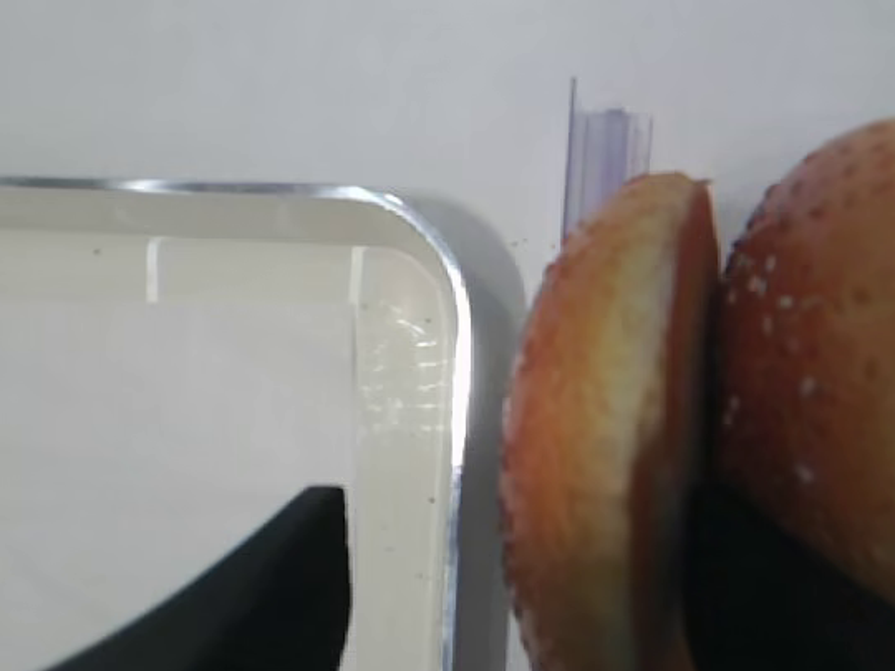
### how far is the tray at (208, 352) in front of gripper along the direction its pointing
9.1cm.

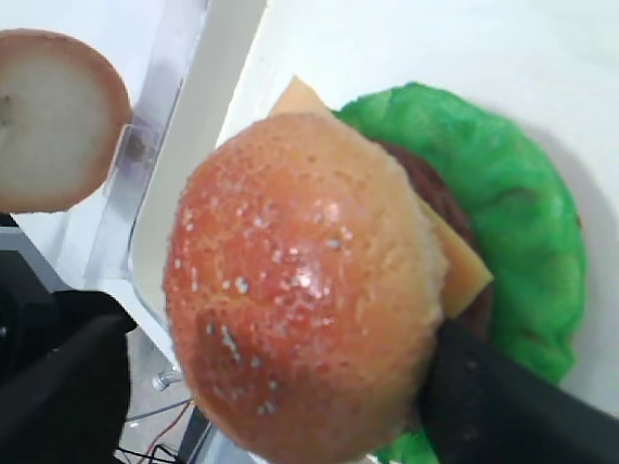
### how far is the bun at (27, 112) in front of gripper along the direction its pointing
15.4cm.

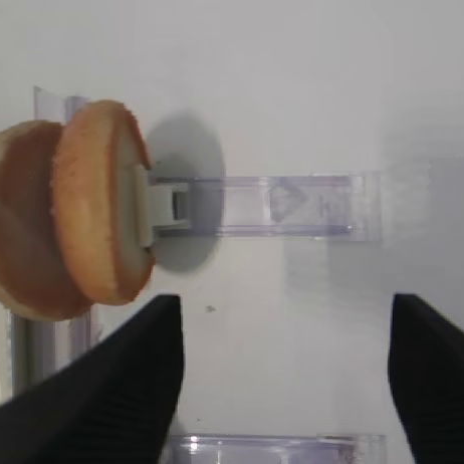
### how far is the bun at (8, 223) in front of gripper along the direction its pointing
7.9cm.

